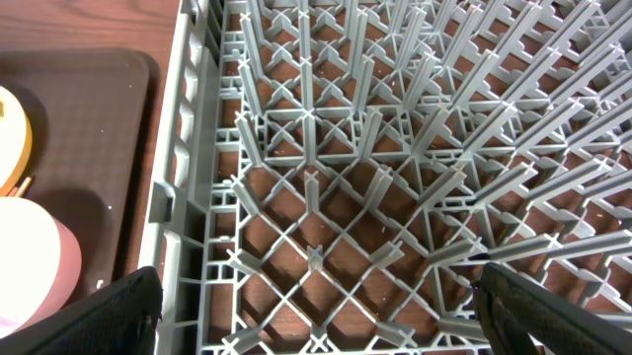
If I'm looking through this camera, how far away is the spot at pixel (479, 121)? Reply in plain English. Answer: It's roughly 340 mm from the lens.
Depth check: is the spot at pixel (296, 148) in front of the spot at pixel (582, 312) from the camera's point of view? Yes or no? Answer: No
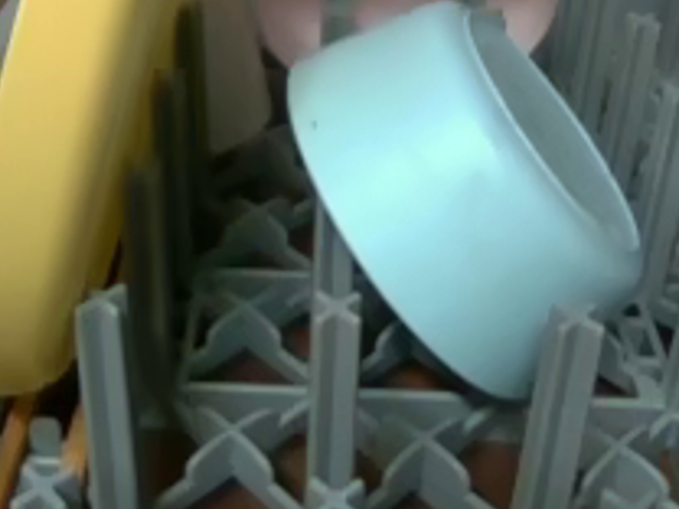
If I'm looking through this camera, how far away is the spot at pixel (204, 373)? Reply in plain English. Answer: It's roughly 341 mm from the lens.
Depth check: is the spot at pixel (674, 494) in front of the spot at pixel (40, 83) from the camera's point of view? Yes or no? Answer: No
